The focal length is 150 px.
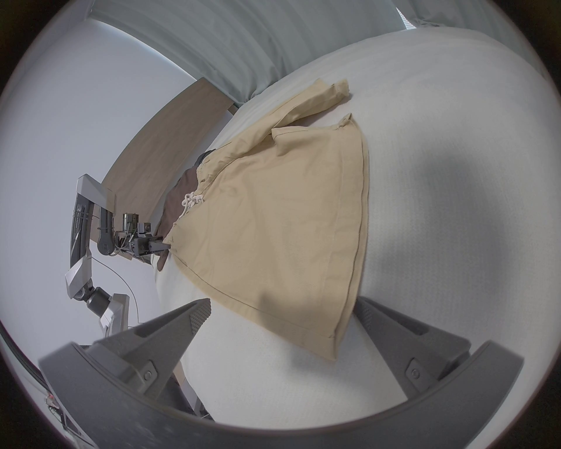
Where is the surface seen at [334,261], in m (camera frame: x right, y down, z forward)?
(0.040, 0.026, 0.106)

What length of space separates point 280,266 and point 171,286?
1.083 feet

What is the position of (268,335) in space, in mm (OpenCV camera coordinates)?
(-9, 92, 109)

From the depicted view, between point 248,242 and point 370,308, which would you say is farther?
point 248,242

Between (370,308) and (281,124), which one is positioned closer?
(370,308)

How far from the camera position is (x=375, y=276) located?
0.271 ft

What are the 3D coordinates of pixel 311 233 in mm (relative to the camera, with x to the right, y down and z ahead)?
(28, 7, 129)

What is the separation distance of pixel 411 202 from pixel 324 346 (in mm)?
113

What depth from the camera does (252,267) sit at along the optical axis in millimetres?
151

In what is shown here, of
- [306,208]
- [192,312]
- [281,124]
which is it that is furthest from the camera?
[281,124]

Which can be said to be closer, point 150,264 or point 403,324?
point 403,324

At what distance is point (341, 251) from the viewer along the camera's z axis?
4.16 inches

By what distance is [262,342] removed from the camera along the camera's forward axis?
10.9 cm

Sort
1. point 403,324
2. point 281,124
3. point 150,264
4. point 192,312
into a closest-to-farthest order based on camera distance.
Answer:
1. point 403,324
2. point 192,312
3. point 281,124
4. point 150,264

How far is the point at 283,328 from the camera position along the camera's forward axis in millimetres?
103

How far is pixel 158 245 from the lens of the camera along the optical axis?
0.353m

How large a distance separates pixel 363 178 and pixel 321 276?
89 millimetres

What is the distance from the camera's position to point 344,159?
136 mm

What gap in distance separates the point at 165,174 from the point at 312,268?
1.112 meters

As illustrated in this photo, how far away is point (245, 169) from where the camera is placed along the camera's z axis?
26.3cm

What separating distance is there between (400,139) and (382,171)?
4.2cm

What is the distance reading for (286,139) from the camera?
193 mm

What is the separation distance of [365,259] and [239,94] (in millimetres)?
1566
